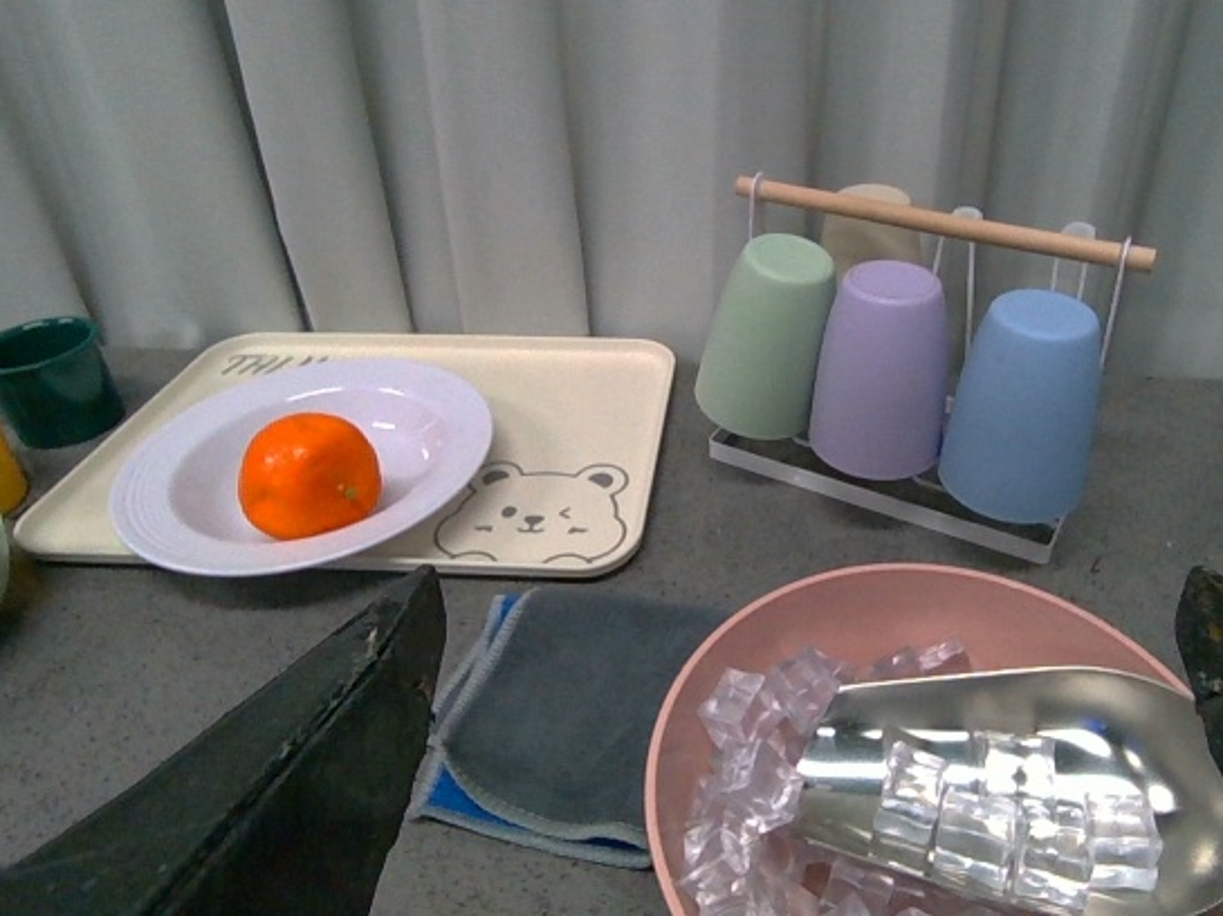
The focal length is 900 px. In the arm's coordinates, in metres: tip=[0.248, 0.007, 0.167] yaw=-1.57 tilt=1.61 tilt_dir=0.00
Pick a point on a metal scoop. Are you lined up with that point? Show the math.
Metal scoop: pixel (1125, 730)
Spot straight below the gripper: below the picture
Error right in the picture ≈ 0.124 m
Error up in the picture ≈ 0.135 m
Picture right, in the arm's axes = (cos(yaw), sin(yaw)) = (cos(-1.57), sin(-1.57)) = (0.001, -1.000)
Picture up, in the arm's axes = (-sin(yaw), cos(yaw)) = (1.000, 0.001)
Move = error right · picture right + error up · picture up = 0.124 · (0.001, -1.000) + 0.135 · (1.000, 0.001) = (0.135, -0.124) m
Target = tip + move = (0.248, 0.007) + (0.135, -0.124) = (0.383, -0.117) m
Length of the move = √(0.135² + (-0.124)²) = 0.183 m
Lined up (within 0.02 m)? 0.183 ≥ 0.02, so no
